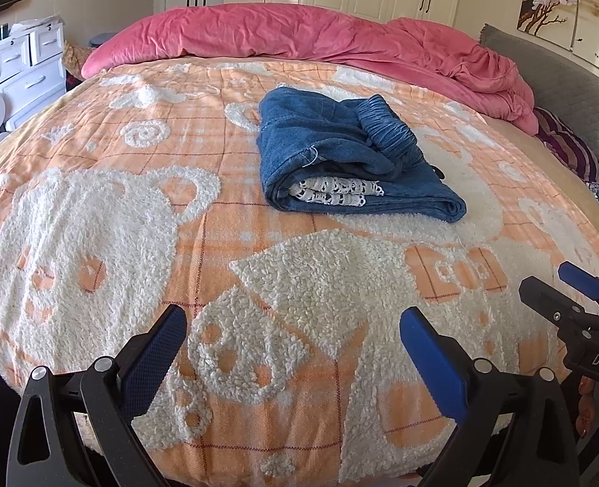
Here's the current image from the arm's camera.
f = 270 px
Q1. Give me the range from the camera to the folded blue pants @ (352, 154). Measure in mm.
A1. 162 mm.

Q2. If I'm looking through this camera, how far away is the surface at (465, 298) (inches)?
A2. Estimated at 6.4 in.

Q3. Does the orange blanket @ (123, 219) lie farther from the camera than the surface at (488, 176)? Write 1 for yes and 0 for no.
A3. 0

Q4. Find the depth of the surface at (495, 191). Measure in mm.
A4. Estimated at 285 mm.

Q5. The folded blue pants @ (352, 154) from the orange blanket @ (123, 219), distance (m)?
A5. Estimated: 0.170 m.

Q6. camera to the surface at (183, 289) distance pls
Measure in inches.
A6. 5.6 in from the camera.

